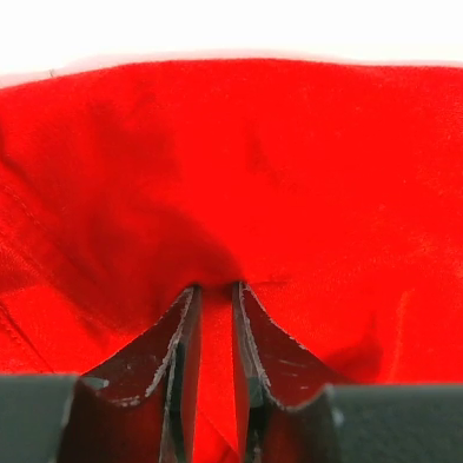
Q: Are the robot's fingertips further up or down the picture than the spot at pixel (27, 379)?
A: Up.
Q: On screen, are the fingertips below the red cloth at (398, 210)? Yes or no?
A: Yes.
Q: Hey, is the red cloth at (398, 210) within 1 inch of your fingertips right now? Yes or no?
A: No.
